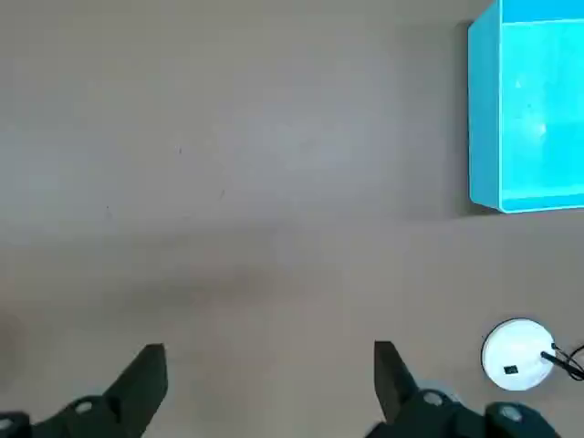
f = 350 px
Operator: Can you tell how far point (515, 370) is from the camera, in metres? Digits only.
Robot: 0.651
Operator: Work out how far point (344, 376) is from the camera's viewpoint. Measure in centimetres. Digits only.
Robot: 64.3
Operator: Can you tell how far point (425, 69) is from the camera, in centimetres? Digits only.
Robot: 59.3
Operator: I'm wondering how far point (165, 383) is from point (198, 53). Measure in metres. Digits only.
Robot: 0.554
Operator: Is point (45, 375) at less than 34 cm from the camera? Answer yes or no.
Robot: no
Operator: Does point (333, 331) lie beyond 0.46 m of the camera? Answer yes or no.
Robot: yes
